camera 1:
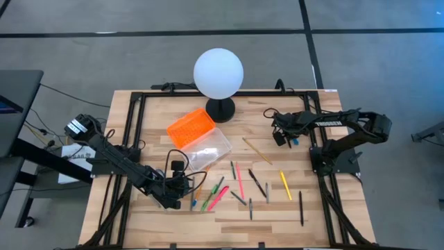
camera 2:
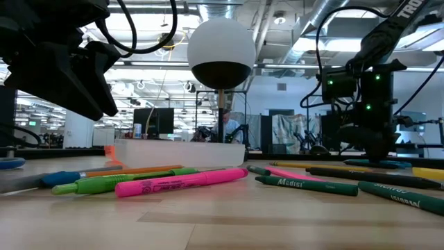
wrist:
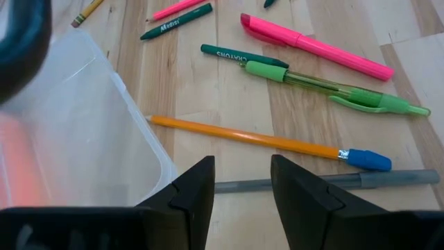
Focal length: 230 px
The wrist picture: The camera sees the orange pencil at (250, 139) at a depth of one hundred seventy-five millimetres.
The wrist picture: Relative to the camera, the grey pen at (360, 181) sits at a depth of one hundred forty-three millimetres.
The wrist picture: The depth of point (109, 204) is one hundred ninety-two millimetres.
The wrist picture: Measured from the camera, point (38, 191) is two hundred eight millimetres away.
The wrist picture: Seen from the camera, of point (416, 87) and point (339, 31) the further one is point (339, 31).
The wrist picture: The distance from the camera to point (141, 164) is one hundred ninety-eight millimetres.
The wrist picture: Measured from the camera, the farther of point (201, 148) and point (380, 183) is point (201, 148).
